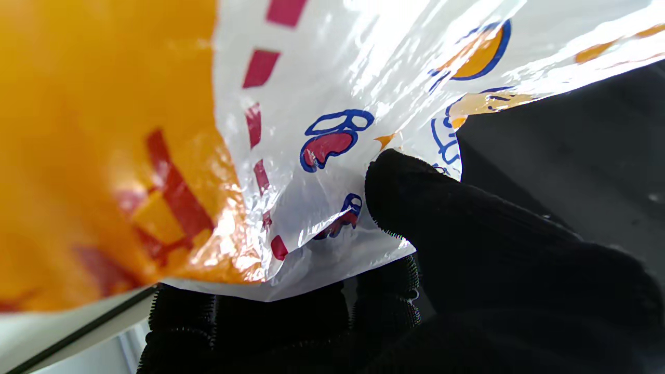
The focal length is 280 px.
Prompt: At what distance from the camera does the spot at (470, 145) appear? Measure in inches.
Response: It's roughly 77.6in from the lens.

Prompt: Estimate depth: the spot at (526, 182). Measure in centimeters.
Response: Its depth is about 185.7cm.

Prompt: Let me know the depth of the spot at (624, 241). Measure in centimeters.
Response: Its depth is about 168.7cm.

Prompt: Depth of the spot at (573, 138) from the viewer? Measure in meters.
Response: 2.045m or so.

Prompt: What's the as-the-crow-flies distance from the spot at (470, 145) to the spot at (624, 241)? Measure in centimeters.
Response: That's roughly 105.1cm.

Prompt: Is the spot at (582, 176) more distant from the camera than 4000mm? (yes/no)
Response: No.

